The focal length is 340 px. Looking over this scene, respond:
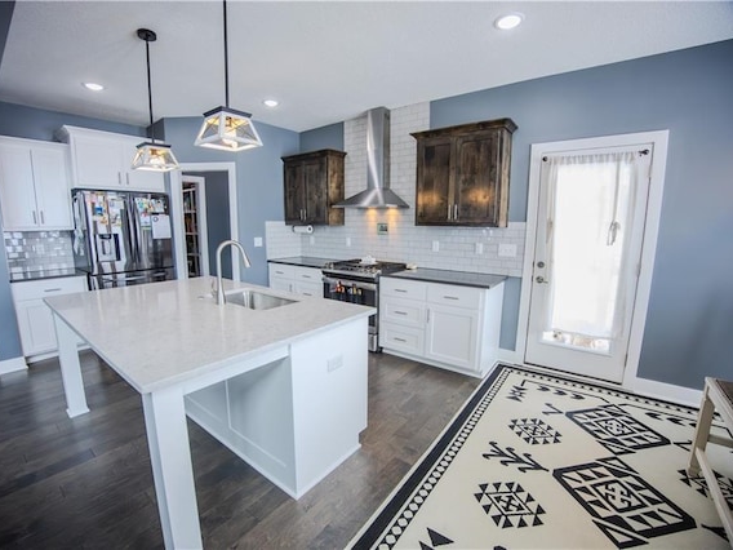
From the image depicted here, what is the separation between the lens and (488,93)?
3379 mm

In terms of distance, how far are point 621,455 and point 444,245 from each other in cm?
228

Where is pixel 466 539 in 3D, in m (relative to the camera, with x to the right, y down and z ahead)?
(0.45, 1.19, 1.56)

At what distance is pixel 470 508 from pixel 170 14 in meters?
3.26

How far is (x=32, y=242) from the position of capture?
12.5 ft

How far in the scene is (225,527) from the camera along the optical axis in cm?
160

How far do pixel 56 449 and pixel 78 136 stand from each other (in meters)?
3.17

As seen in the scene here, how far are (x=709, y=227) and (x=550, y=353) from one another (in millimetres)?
1508

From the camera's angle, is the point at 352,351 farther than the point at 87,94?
No

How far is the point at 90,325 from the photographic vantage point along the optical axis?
1.74 metres

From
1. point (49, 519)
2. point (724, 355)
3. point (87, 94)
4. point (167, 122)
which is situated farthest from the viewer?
point (167, 122)

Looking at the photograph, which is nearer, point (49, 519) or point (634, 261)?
point (49, 519)

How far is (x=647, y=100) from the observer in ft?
8.98

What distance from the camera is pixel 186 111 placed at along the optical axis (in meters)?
3.90

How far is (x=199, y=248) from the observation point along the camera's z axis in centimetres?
595

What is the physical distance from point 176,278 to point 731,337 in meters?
5.46

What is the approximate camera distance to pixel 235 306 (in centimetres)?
216

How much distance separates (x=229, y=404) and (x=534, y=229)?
9.66 ft

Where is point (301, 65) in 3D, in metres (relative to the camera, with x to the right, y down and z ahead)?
(-0.54, -1.71, 2.80)

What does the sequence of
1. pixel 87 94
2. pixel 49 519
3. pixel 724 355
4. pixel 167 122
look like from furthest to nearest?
pixel 167 122 → pixel 87 94 → pixel 724 355 → pixel 49 519

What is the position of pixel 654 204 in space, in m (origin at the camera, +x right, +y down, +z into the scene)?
(2.24, -0.55, 2.75)

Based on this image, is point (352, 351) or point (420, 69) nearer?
point (352, 351)

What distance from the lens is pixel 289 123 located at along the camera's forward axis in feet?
14.8
